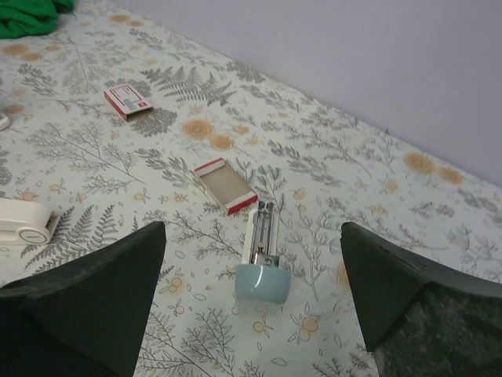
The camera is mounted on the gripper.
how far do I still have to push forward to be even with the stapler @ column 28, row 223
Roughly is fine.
approximately 0.06m
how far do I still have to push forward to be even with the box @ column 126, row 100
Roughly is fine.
approximately 0.27m
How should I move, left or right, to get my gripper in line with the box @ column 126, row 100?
left
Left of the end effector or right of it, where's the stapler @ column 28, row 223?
left
